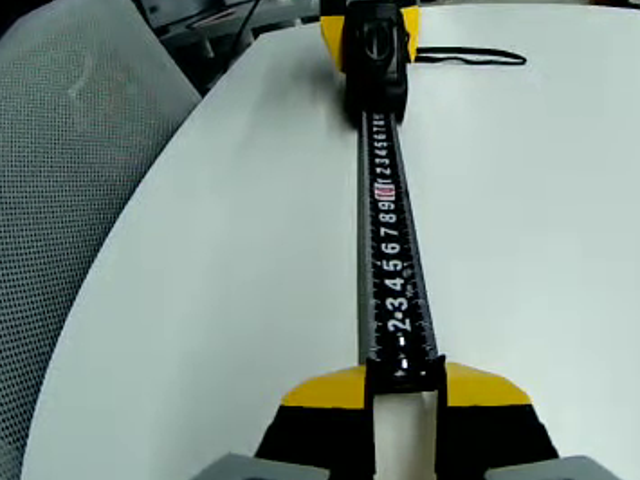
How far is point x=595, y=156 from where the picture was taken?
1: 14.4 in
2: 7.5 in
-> 2
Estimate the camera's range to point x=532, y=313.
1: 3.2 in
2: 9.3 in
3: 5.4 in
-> 3
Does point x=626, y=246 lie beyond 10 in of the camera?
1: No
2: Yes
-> 1
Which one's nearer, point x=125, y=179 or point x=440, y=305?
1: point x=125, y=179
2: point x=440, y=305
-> 2
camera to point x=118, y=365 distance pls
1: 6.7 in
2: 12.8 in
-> 1
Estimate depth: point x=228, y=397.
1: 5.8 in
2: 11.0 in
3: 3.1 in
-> 1
